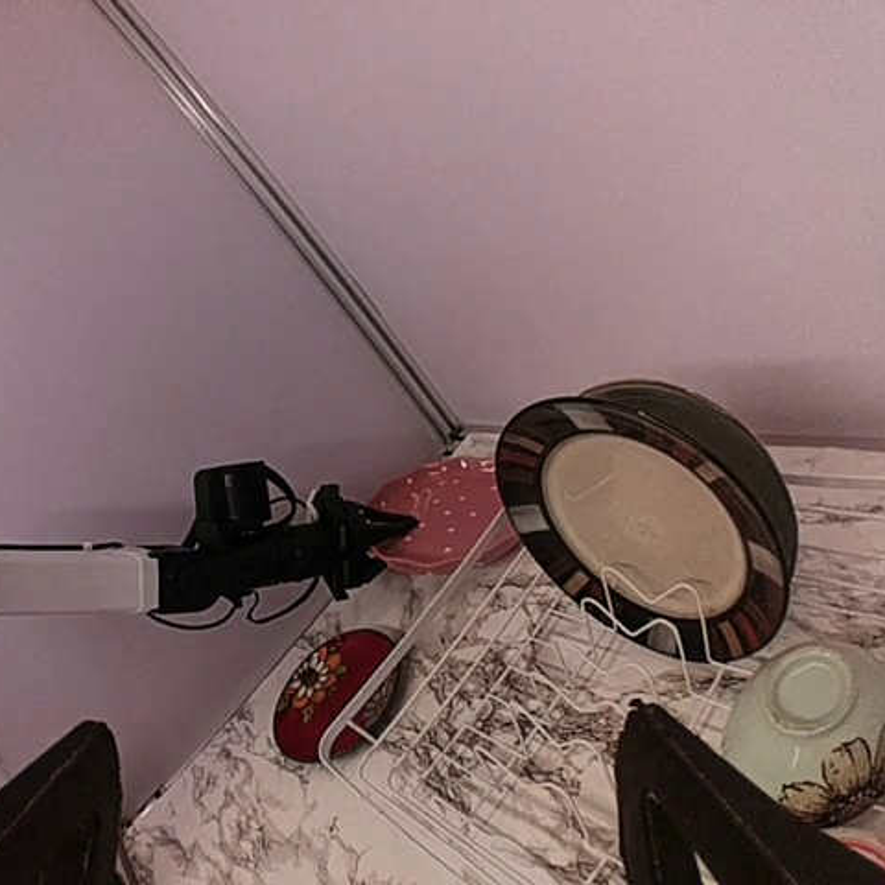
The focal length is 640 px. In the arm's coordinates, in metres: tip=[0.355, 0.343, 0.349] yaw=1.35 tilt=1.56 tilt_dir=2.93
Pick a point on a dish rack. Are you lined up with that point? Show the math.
Dish rack: pixel (489, 766)
Going straight down, the gripper lands: below the picture
Offset right in the picture ≈ -0.113 m
Offset up in the picture ≈ 0.224 m
Picture right, in the arm's axes = (cos(yaw), sin(yaw)) = (cos(1.35), sin(1.35)) = (0.219, 0.976)
Picture up, in the arm's axes = (-sin(yaw), cos(yaw)) = (-0.976, 0.219)
Move = offset right * picture right + offset up * picture up = -0.113 * (0.219, 0.976) + 0.224 * (-0.976, 0.219) = (-0.243, -0.061) m
New position = tip + move = (0.355, 0.343) + (-0.243, -0.061) = (0.112, 0.282) m
Length of the move = sqrt((-0.243)^2 + (-0.061)^2) = 0.251 m
Lined up (within 0.02 m)? 0.251 >= 0.02, so no
